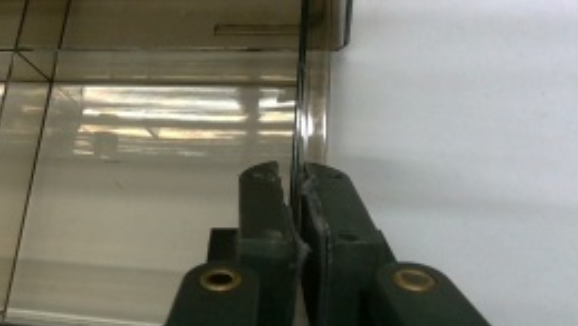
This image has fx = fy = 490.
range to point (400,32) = 13.7 centimeters
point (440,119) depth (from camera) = 13.0 centimeters
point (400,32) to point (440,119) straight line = 2.7 centimeters
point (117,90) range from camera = 13.0 centimeters
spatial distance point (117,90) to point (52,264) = 5.0 centimeters
